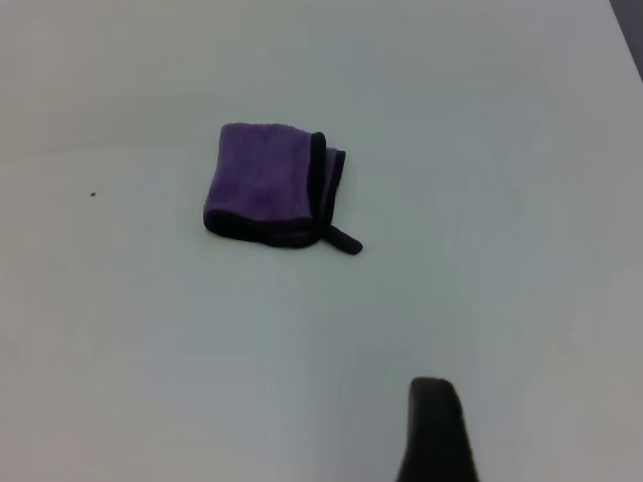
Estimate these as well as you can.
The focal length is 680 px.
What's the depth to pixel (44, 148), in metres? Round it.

0.62 m

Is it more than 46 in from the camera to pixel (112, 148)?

no

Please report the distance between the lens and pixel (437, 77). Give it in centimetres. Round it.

68 cm

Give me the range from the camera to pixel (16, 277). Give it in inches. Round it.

22 in

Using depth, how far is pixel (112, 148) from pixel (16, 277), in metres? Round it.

0.15 m

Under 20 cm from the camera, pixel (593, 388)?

no

